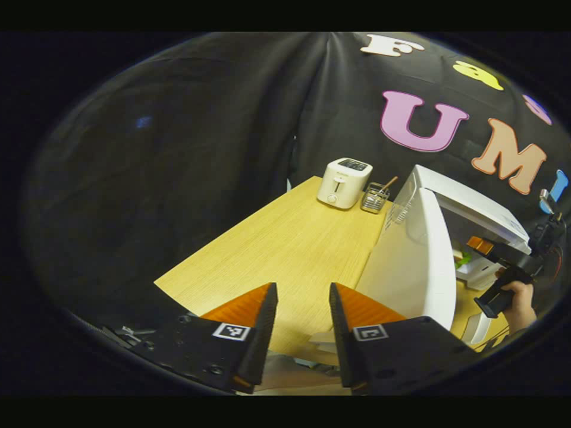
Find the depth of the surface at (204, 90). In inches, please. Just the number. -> 13.5
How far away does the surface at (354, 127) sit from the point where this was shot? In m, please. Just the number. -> 0.614
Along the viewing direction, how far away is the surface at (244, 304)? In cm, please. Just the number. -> 10.5
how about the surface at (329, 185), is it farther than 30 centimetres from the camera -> Yep.
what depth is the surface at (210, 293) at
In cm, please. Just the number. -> 29.8
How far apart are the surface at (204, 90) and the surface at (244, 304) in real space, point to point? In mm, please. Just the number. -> 505
